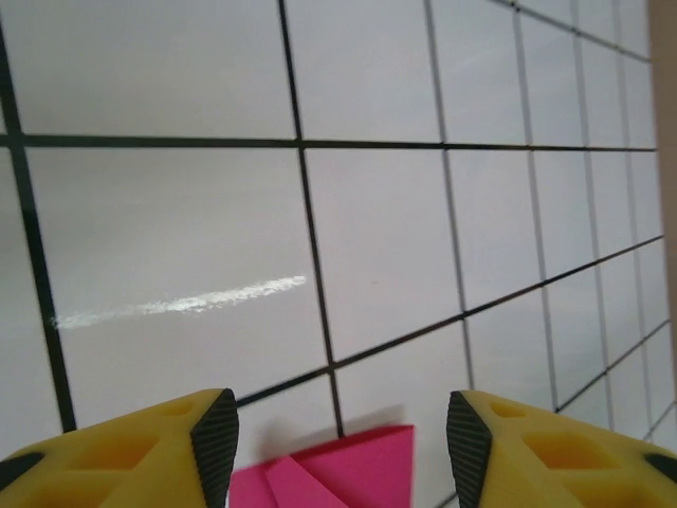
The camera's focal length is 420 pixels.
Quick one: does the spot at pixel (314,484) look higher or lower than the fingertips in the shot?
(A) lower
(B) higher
A

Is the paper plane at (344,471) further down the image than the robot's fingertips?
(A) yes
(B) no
A

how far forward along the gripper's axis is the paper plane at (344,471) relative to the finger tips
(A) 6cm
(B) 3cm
A

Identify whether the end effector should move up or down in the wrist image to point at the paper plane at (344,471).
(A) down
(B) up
A

